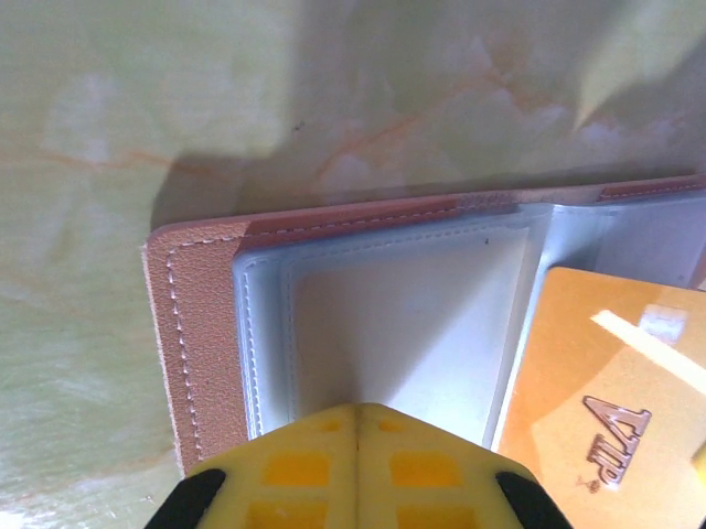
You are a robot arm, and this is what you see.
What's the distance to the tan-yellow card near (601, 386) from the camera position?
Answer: 11.2 cm
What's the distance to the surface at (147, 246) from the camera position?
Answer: 6.8 cm
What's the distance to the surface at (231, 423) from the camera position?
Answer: 8.7 cm
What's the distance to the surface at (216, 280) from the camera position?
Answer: 7.3 cm
